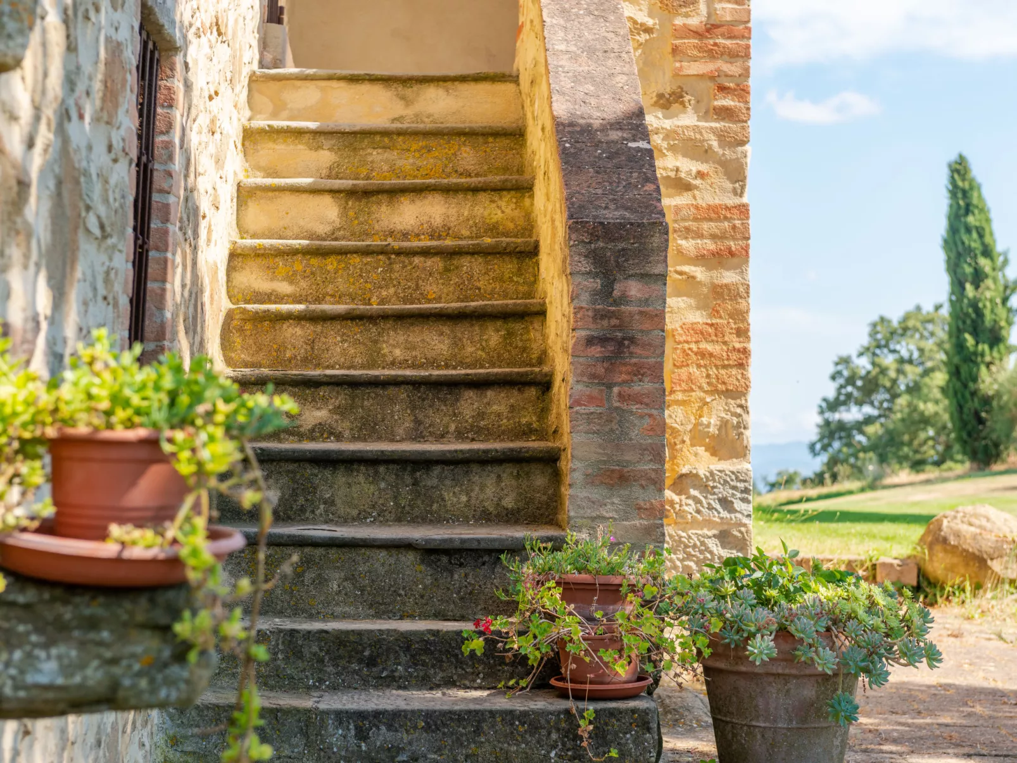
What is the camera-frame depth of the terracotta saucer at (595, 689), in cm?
260.9
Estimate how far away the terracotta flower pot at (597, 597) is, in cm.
261.7
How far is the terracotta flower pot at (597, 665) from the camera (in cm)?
259.4
